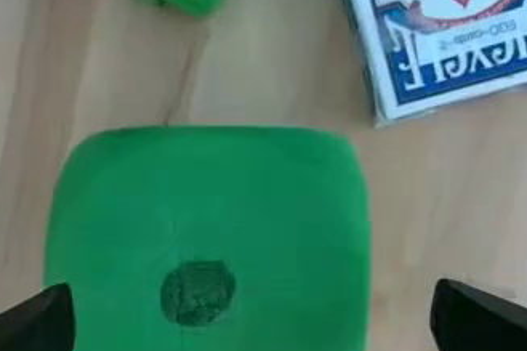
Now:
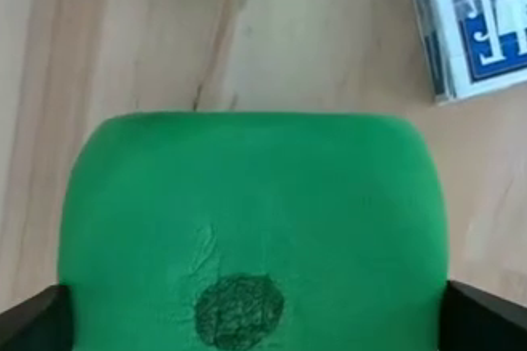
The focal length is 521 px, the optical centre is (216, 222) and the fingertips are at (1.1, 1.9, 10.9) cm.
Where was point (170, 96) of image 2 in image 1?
[144, 117]
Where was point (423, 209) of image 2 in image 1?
[352, 205]
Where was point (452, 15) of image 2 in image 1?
[379, 48]
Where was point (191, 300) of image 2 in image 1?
[156, 283]
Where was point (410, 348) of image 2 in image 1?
[345, 322]
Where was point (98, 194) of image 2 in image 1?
[79, 196]
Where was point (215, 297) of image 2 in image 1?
[177, 279]
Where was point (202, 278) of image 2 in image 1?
[166, 263]
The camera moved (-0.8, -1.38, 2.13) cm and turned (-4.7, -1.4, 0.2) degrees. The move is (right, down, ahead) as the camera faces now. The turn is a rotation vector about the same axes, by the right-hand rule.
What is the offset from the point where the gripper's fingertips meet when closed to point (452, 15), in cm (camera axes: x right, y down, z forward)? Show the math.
Same point in image 1: (379, 48)
Lens distortion: small
With the camera's turn undone = (379, 48) rotated by (4.7, 1.4, -0.2) degrees = (398, -3)
Disparity in x = 398 - 452 = -54 px
Pixels from centre = 398 - 216 = 182 px
Depth = (focal length * move right - pixels from centre * move ahead) / disparity = (521 * (-0.8) - 182 * 2.13) / (-54) = (-416.8 - 387.66) / (-54) = -804.46 / (-54) = 14.9 cm
Right of the camera = (x - centre x) * depth / focal length = (452 - 216) * 14.9 / 521 = 6.7 cm
Down from the camera = (y - centre y) * depth / focal length = (15 - 222) * 14.9 / 521 = -5.9 cm
From the fingertips = (right, down, depth) - fingertips = (6.7, -5.9, 14.9) - (1.1, 1.9, 10.9) = (5.6, -7.8, 4.0) cm
Would the fingertips close on that exact spot? no
